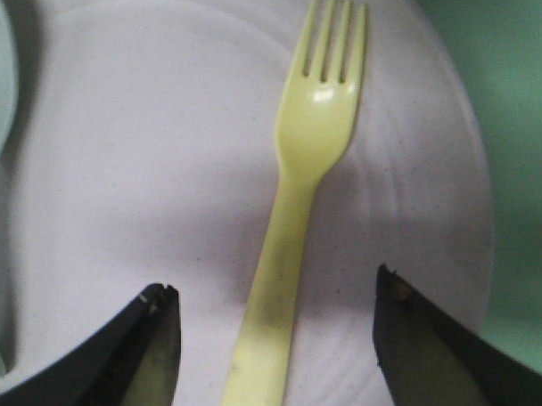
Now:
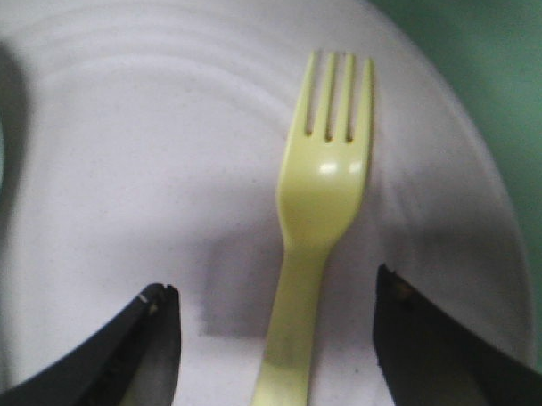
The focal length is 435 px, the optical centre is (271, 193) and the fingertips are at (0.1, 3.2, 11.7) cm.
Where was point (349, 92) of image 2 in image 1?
[345, 36]
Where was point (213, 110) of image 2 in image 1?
[219, 52]
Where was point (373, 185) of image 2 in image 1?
[361, 124]
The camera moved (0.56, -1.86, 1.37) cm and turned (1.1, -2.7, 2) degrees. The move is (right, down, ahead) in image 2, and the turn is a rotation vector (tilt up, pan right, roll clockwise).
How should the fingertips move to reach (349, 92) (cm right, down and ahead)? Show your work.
In image 1: (345, 36)
Lens distortion: small
Corrected for the turn = (345, 36) rotated by (-1.1, 2.7, -2) degrees = (360, 41)
Disparity in y = 41 - 92 = -51 px
Pixels from centre = 41 - 193 = -152 px
Depth = (focal length * move down - pixels from centre * move ahead) / disparity = (435 * (-1.86) - (-152) * 1.37) / (-51) = (-809.1 - (-208.24)) / (-51) = -600.86 / (-51) = 11.8 cm
Right of the camera = (x - centre x) * depth / focal length = (349 - 271) * 11.8 / 435 = 2.1 cm
Down from the camera = (y - centre y) * depth / focal length = (92 - 193) * 11.8 / 435 = -2.7 cm
From the fingertips = (right, down, depth) - fingertips = (2.1, -2.7, 11.8) - (0.1, 3.2, 11.7) = (2.0, -5.9, 0.1) cm
Would closing now pinch that exact spot? no
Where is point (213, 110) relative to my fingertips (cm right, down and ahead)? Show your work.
In image 1: (219, 52)
Lens distortion: small
Corrected for the turn = (219, 52) rotated by (-1.1, 2.7, -2) degrees = (235, 63)
Disparity in y = 63 - 110 = -47 px
Pixels from centre = 63 - 193 = -130 px
Depth = (focal length * move down - pixels from centre * move ahead) / disparity = (435 * (-1.86) - (-130) * 1.37) / (-47) = (-809.1 - (-178.1)) / (-47) = -631 / (-47) = 13.4 cm
Right of the camera = (x - centre x) * depth / focal length = (213 - 271) * 13.4 / 435 = -1.8 cm
Down from the camera = (y - centre y) * depth / focal length = (110 - 193) * 13.4 / 435 = -2.6 cm
From the fingertips = (right, down, depth) - fingertips = (-1.8, -2.6, 13.4) - (0.1, 3.2, 11.7) = (-1.9, -5.8, 1.7) cm
Would closing now pinch that exact spot? no
